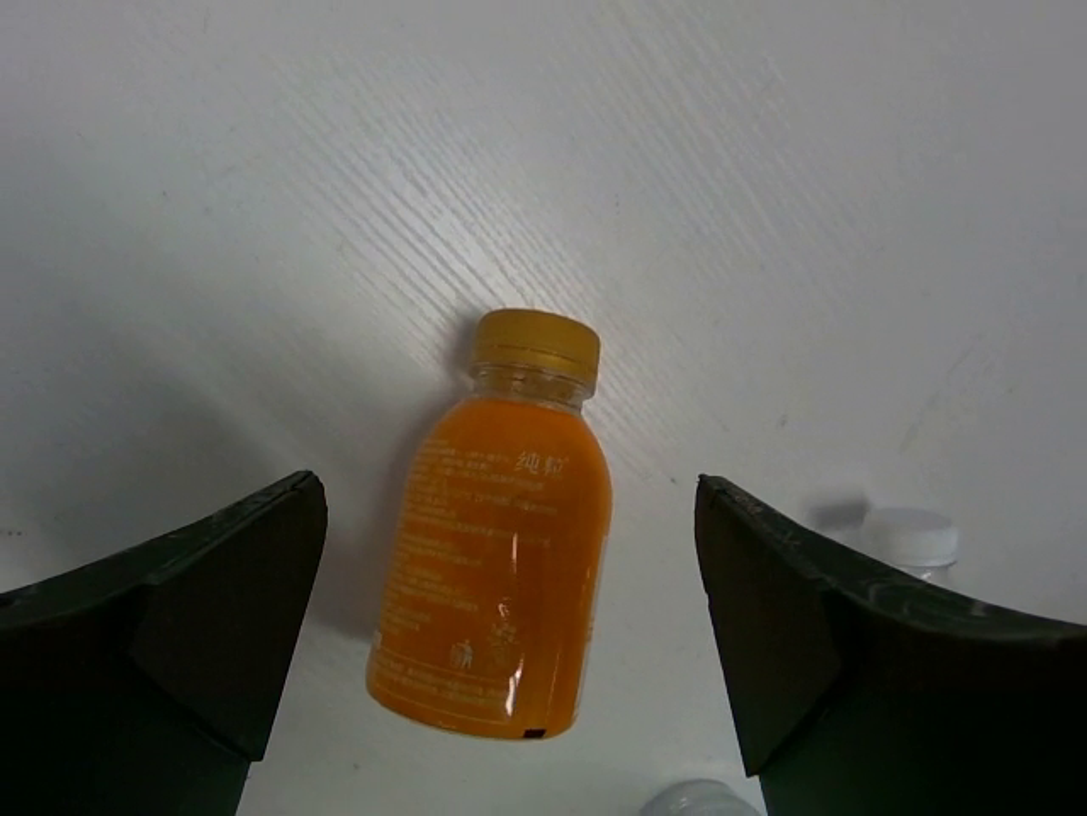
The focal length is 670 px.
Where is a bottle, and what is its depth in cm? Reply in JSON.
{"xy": [481, 641], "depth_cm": 17.0}
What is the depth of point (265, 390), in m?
0.210
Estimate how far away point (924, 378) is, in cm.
28.2
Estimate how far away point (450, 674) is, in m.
0.169
